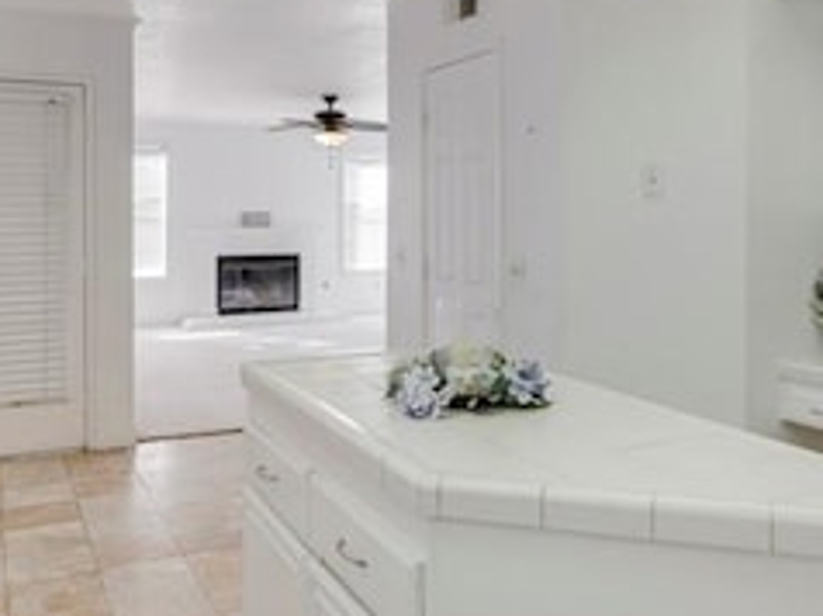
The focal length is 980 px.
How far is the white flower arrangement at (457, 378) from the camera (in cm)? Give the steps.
Opposite edges: (383, 391), (549, 378)
Actual size ≈ 34.4 cm
Size in pixels = √((549 − 383)² + (391 − 378)²) = 167 px
Depth = focal length × actual size / size in pixels = 980 × 34.4 / 167 = 201.9 cm
